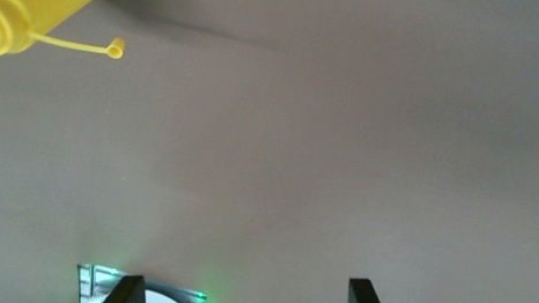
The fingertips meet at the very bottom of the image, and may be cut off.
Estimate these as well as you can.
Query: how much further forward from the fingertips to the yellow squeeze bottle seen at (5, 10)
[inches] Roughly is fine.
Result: 5 in
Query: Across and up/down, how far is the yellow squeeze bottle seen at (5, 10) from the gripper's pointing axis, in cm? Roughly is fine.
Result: 15 cm to the left and 12 cm up
